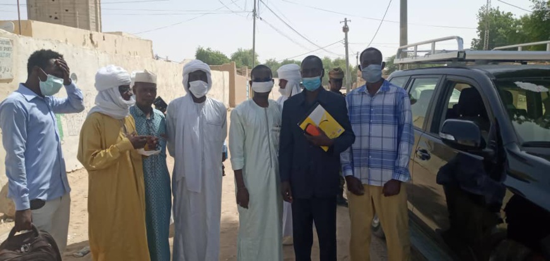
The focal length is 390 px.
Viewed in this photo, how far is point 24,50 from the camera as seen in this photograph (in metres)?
6.59

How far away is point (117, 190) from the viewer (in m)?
2.78

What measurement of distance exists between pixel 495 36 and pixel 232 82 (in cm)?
2547

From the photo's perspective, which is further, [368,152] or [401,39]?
[401,39]

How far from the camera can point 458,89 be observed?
10.3ft

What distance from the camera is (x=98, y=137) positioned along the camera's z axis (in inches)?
107

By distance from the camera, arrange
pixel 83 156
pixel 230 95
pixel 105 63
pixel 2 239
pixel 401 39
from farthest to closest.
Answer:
pixel 230 95 → pixel 401 39 → pixel 105 63 → pixel 2 239 → pixel 83 156

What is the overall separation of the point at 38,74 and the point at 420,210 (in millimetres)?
3094

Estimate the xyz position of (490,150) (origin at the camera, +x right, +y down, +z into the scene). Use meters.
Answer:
(1.31, 0.12, 2.38)

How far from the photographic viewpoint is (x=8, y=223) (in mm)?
5293

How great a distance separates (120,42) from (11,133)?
15682 mm

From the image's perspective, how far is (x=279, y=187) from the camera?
3.14m

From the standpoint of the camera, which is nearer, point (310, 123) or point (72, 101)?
point (310, 123)

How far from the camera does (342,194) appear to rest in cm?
602

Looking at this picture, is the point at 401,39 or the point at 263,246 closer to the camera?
the point at 263,246

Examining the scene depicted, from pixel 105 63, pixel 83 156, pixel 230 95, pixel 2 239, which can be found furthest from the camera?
pixel 230 95

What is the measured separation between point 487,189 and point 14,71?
22.3 ft

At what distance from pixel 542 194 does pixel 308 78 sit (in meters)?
1.63

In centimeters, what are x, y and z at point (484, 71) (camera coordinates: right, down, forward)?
(149, -42, 280)

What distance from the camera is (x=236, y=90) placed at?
25578 mm

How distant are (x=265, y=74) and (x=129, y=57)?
9.85m

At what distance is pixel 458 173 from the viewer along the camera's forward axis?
263 cm

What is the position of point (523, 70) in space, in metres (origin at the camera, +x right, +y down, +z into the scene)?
(1.80, -0.43, 2.85)
